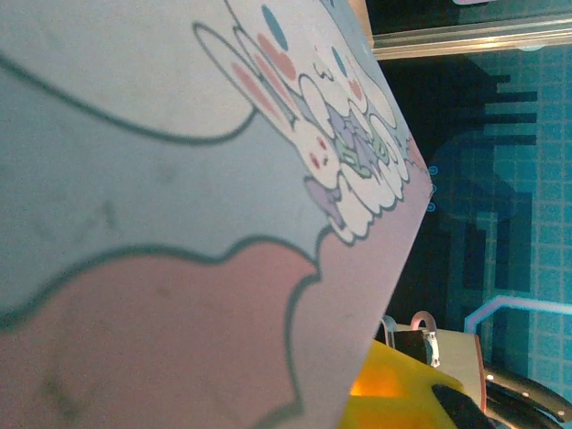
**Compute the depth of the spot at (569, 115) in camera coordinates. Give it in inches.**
~24.7 in

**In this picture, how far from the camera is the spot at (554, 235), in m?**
~0.597 m

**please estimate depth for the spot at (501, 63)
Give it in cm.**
~68.7 cm

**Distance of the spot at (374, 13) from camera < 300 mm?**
no

